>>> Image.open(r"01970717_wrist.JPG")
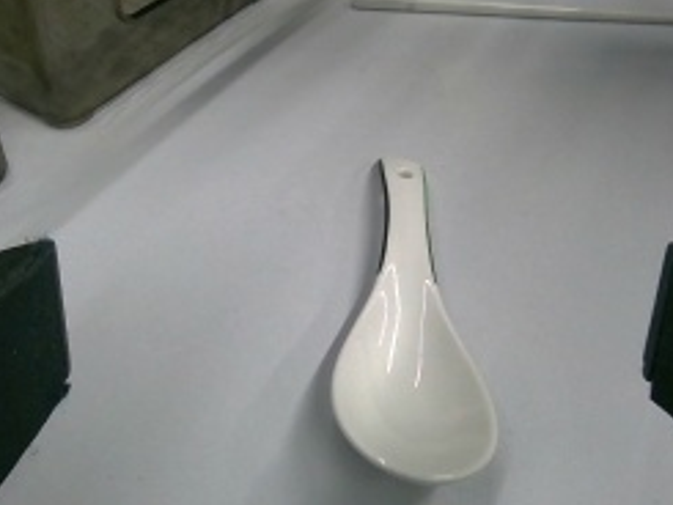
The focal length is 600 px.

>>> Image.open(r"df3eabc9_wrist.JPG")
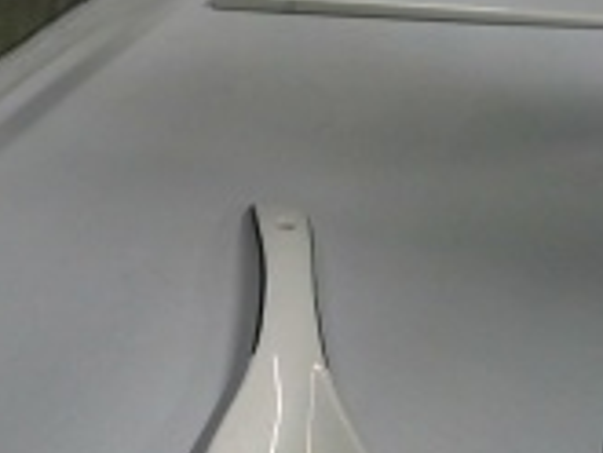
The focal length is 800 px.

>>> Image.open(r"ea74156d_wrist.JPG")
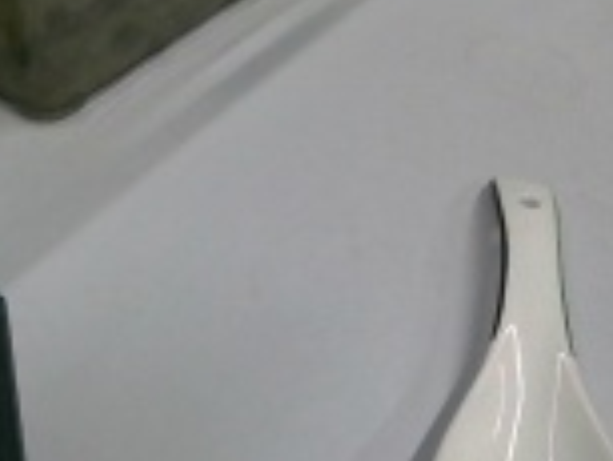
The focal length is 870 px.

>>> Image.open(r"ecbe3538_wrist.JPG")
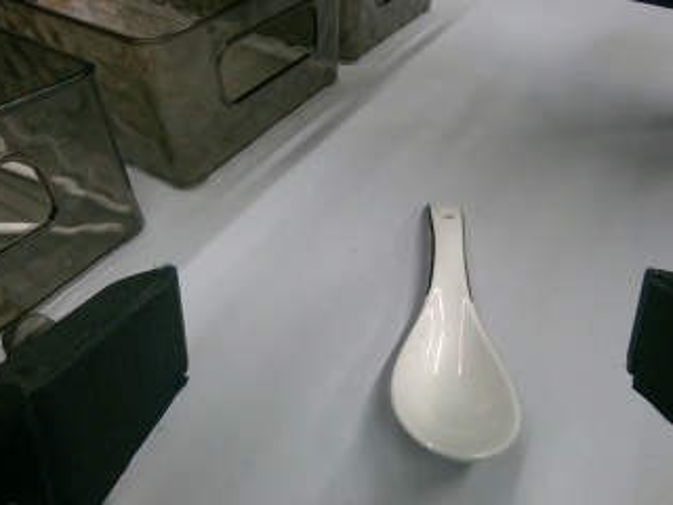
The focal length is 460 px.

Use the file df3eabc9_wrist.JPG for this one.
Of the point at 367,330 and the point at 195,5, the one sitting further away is the point at 195,5.
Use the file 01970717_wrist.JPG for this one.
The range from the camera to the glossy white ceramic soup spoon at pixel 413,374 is 178 mm.
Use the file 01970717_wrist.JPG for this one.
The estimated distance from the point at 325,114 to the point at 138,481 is 167 mm.
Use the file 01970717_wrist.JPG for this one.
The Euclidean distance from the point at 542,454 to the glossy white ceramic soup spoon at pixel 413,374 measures 41 mm.
